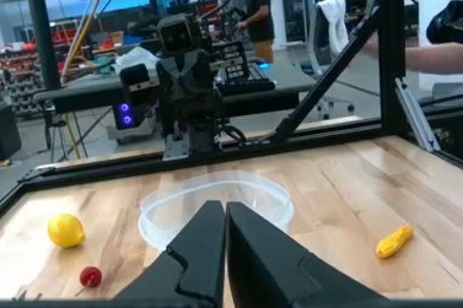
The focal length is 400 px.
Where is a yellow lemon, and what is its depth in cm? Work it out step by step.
Position in the image: (65, 228)
Endpoints: (48, 230), (82, 230)
Apparent span = 82 - 48 = 34 px
Physical span ≈ 4.3 cm
Depth = focal length × physical span / apparent span = 400 × 4.3 / 34 = 50.6 cm
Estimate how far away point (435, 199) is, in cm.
44.4
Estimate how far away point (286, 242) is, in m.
0.08
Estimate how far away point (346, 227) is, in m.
0.43
